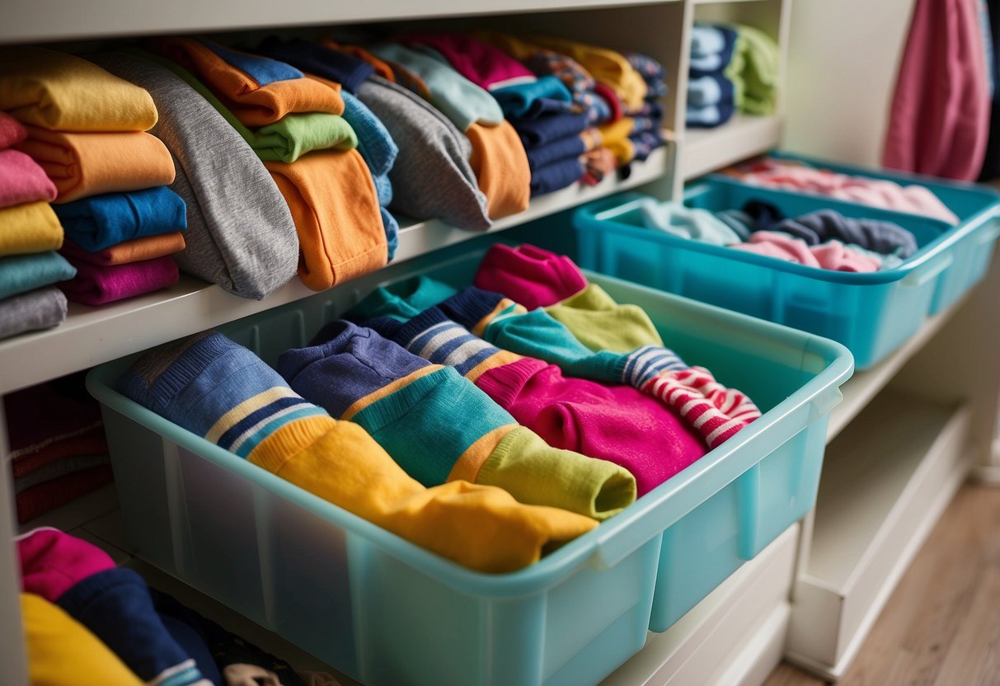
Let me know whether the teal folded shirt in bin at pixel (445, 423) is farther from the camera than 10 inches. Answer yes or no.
yes
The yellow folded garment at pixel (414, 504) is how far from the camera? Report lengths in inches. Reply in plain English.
Judging by eye, the yellow folded garment at pixel (414, 504) is 32.6 inches from the camera.
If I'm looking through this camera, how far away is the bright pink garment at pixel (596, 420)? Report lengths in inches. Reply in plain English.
The bright pink garment at pixel (596, 420) lies at roughly 37.4 inches from the camera.
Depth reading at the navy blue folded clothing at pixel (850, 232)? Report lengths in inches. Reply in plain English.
Relative to the camera, the navy blue folded clothing at pixel (850, 232) sits at a depth of 51.5 inches.
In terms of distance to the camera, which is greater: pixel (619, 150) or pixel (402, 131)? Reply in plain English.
Of pixel (619, 150) and pixel (402, 131), the more distant from the viewpoint is pixel (619, 150).
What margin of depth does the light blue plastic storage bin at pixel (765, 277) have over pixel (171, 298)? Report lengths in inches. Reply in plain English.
Measured from the camera, the light blue plastic storage bin at pixel (765, 277) sits behind pixel (171, 298) by 11.6 inches.
